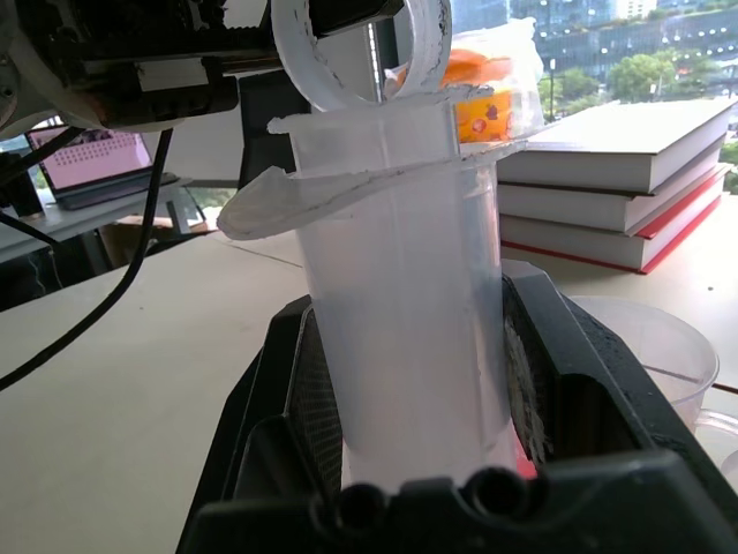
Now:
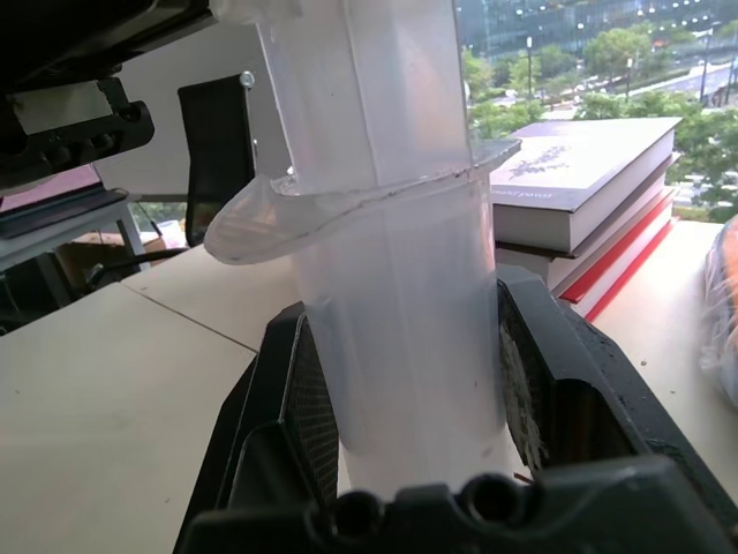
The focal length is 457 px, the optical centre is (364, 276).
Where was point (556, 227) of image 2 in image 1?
[638, 176]
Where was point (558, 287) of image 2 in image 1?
[633, 231]
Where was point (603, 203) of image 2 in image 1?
[674, 163]
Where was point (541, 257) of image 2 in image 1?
[622, 203]
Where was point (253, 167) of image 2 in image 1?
hidden
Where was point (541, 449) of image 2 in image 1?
on the gripper
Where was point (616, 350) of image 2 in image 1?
on the gripper
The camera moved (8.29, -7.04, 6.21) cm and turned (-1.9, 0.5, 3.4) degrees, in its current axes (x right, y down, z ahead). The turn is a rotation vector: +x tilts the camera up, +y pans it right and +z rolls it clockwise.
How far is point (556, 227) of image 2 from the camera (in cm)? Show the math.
In image 1: (638, 176)
Lens distortion: small
Without the rotation = (638, 176) rotated by (1.9, -0.5, -3.4) degrees = (628, 144)
Shift in y = 144 - 227 = -83 px
Pixels from centre = 144 - 276 = -132 px
Depth = (focal length * move down - pixels from centre * move ahead) / shift = (457 * (-7.04) - (-132) * 6.21) / (-83) = (-3217.28 - (-819.72)) / (-83) = -2397.56 / (-83) = 28.9 cm
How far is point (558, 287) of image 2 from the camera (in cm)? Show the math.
In image 1: (633, 231)
Lens distortion: small
Without the rotation = (633, 231) rotated by (1.9, -0.5, -3.4) degrees = (625, 200)
Shift in y = 200 - 287 = -87 px
Pixels from centre = 200 - 276 = -76 px
Depth = (focal length * move down - pixels from centre * move ahead) / shift = (457 * (-7.04) - (-76) * 6.21) / (-87) = (-3217.28 - (-471.96)) / (-87) = -2745.32 / (-87) = 31.6 cm
